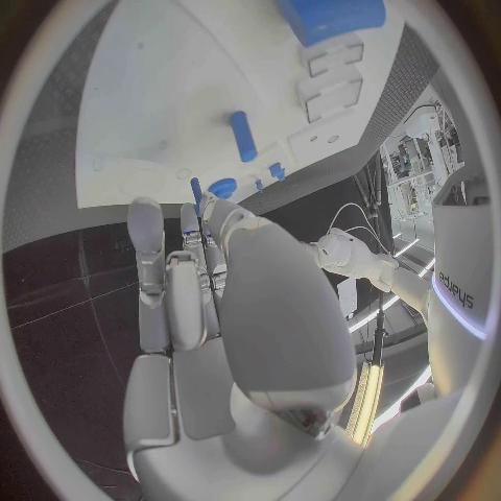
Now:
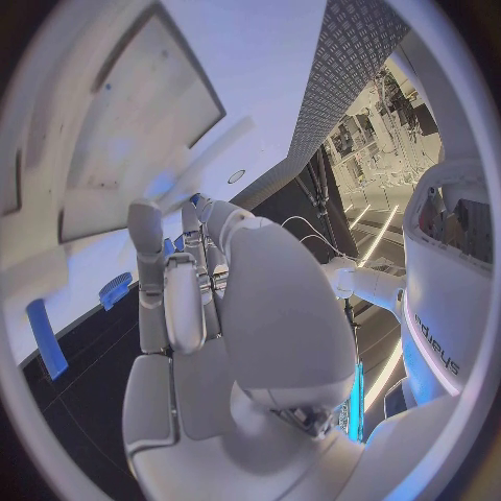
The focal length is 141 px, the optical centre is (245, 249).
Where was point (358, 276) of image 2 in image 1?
[397, 273]
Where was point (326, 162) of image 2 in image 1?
[381, 176]
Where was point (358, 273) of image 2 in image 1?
[398, 271]
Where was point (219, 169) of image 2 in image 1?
[330, 127]
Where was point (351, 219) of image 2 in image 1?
[397, 249]
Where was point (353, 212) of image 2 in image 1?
[400, 242]
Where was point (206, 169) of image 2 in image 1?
[328, 122]
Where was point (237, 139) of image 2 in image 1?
[343, 114]
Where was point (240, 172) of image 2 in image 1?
[334, 137]
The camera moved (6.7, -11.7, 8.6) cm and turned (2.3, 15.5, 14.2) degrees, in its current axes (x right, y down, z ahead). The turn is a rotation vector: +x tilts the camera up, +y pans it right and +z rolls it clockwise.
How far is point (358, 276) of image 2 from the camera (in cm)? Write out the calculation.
In image 1: (397, 273)
Lens distortion: too large to triangulate
Estimated depth ≈ 39.7 cm
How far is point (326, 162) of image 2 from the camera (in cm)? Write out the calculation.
In image 1: (381, 176)
Lens distortion: too large to triangulate
Estimated depth ≈ 117.4 cm
